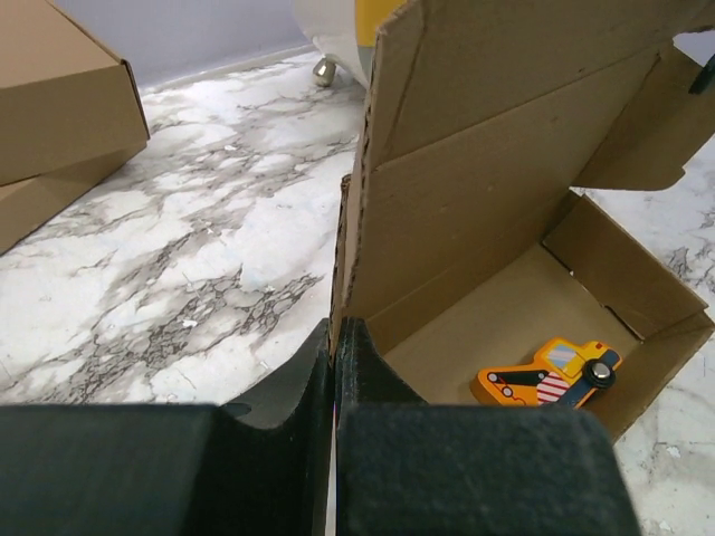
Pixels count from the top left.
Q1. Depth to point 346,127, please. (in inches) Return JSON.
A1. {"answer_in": 18.0}

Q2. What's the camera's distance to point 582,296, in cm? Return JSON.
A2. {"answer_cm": 28.9}

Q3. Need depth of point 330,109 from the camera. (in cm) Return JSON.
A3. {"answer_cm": 47.9}

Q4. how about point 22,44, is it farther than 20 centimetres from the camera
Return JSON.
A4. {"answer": true}

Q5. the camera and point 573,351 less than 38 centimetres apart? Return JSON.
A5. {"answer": true}

